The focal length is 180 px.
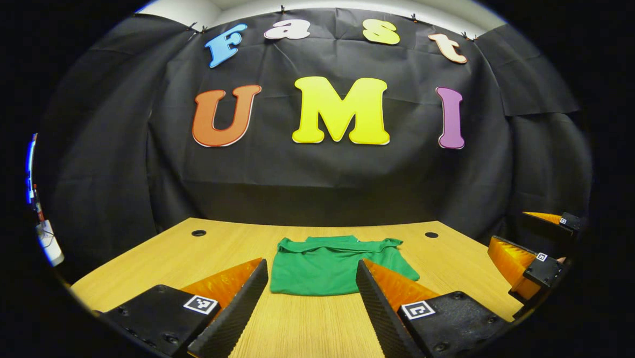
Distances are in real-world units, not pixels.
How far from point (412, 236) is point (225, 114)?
773mm

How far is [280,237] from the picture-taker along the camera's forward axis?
0.493 metres

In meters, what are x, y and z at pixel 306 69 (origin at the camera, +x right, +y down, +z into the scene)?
(-0.042, -0.434, 0.489)

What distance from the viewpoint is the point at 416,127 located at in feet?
1.687

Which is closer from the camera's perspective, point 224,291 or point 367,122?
point 224,291

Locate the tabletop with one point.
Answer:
(141, 266)

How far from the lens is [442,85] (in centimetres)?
49.7

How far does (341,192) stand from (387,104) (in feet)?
1.231

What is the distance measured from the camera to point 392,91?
1.641 ft

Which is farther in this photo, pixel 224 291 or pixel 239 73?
pixel 239 73

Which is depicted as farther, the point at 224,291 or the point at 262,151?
the point at 262,151

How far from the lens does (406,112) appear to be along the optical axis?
50.8 cm

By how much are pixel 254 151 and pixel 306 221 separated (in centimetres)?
30.7

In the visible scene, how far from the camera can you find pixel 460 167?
0.534 m

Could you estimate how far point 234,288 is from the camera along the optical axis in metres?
0.075

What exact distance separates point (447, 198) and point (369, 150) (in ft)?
1.409

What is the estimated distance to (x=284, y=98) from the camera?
50.0 centimetres

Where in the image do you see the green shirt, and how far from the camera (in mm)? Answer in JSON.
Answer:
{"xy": [324, 266], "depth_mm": 349}

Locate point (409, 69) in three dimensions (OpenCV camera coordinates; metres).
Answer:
(0.369, -0.510, 0.492)
